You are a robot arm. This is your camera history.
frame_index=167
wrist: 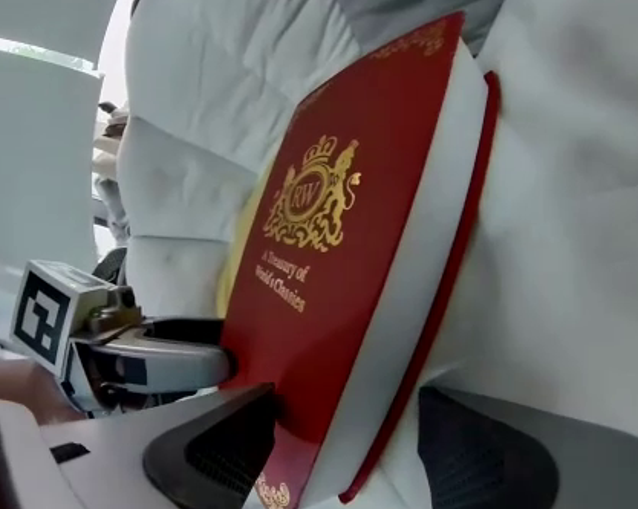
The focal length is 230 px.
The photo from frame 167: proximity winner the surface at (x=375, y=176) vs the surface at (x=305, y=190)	the surface at (x=375, y=176)
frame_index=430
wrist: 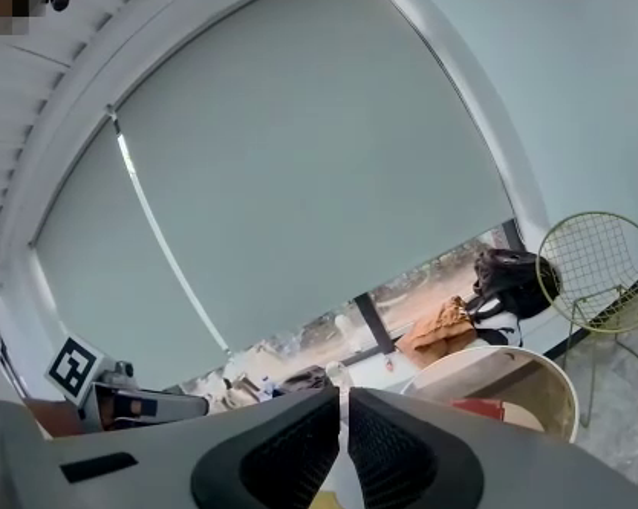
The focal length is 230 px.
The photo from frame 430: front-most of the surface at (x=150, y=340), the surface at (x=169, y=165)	the surface at (x=169, y=165)
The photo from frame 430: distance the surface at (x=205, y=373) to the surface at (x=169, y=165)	125 cm
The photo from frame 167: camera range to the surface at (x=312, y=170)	13 cm
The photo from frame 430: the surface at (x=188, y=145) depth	110 cm
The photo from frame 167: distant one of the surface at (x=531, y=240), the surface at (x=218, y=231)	the surface at (x=218, y=231)
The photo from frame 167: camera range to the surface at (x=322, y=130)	14 cm
